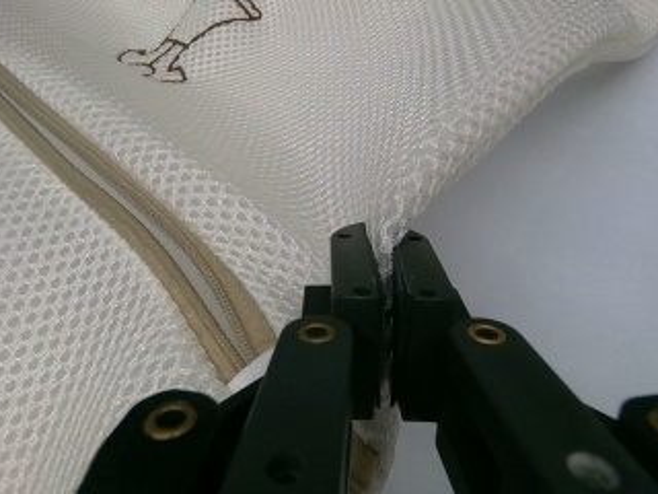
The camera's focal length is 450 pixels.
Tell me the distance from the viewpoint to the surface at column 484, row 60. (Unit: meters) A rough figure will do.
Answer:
0.15
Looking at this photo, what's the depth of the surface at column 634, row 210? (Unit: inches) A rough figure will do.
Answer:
7
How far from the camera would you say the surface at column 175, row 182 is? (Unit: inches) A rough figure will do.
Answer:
5
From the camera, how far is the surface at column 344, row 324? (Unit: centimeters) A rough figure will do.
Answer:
7
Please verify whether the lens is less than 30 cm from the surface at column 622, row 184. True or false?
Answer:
true
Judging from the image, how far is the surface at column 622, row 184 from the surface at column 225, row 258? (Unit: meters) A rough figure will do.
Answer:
0.16
